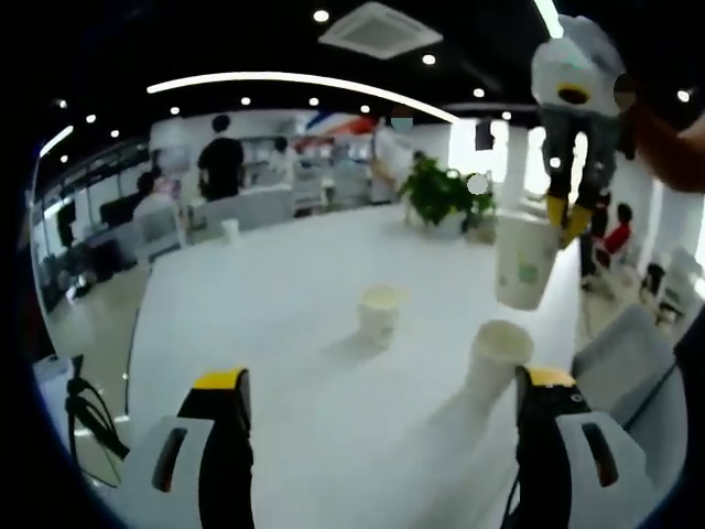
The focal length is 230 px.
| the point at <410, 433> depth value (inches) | 8.9 |
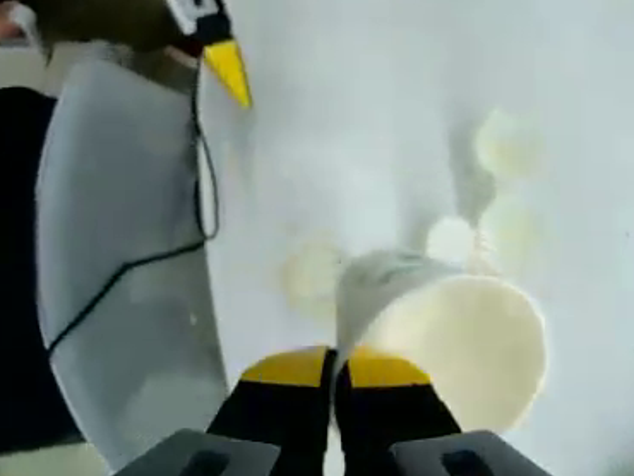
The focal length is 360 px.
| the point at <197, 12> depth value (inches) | 7.5 |
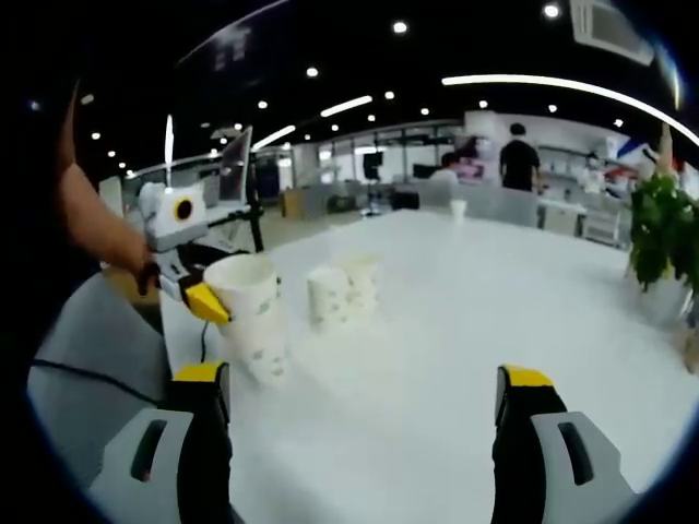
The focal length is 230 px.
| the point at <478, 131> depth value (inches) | 149.1 |
